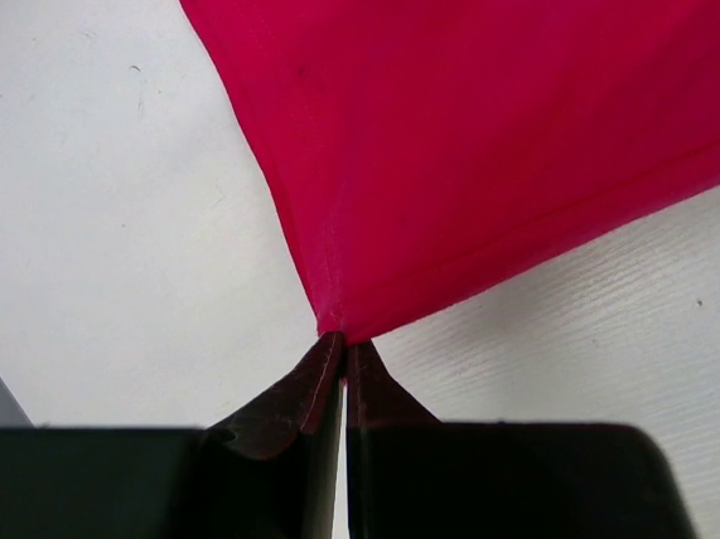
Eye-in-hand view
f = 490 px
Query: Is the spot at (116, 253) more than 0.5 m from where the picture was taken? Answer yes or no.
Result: No
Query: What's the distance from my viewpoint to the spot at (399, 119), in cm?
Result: 18.4 cm
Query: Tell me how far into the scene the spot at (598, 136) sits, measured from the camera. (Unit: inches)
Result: 6.6 in
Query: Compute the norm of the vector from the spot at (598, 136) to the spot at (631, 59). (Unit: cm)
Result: 2.5 cm
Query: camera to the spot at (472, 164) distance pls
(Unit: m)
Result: 0.180 m
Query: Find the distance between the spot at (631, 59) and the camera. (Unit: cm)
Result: 16.0 cm
